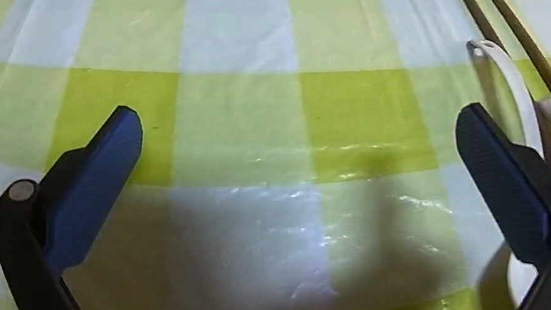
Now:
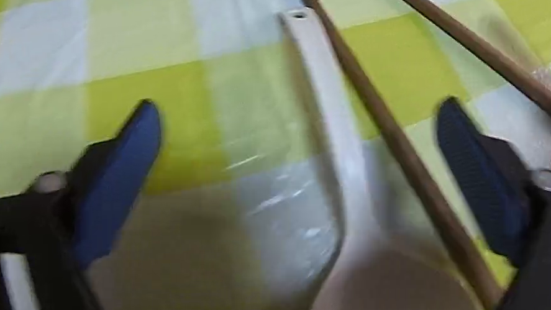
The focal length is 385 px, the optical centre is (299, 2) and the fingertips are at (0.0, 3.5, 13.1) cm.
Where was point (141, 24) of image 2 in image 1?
[345, 30]
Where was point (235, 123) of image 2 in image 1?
[437, 124]
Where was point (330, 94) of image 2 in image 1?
[526, 114]
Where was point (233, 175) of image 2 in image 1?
[439, 165]
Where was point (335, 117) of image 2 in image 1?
[530, 134]
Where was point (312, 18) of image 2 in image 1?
[499, 49]
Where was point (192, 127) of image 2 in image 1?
[403, 123]
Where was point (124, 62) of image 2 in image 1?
[334, 60]
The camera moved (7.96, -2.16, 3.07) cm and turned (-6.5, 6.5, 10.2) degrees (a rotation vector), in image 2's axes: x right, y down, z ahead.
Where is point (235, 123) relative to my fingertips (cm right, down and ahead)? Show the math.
In image 1: (437, 124)
Lens distortion: too large to triangulate
Estimated depth ≈ 14.9 cm
Right of the camera ≈ -2.6 cm
Down from the camera ≈ 4.9 cm
Offset = (right, down, depth) - fingertips = (-2.6, 4.9, 14.9) - (0.0, 3.5, 13.1) = (-2.6, 1.4, 1.8) cm
If I closed now, would that point be between the fingertips? no
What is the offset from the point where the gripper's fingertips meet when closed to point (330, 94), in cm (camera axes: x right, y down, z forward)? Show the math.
In image 1: (526, 114)
Lens distortion: too large to triangulate
Estimated depth ≈ 14.0 cm
Right of the camera = (x - centre x) × depth / focal length = (330 - 299) × 14.0 / 385 = 1.1 cm
Down from the camera = (y - centre y) × depth / focal length = (94 - 2) × 14.0 / 385 = 3.3 cm
Offset = (right, down, depth) - fingertips = (1.1, 3.3, 14.0) - (0.0, 3.5, 13.1) = (1.1, -0.2, 0.9) cm
If I closed now, would that point be between the fingertips? maybe
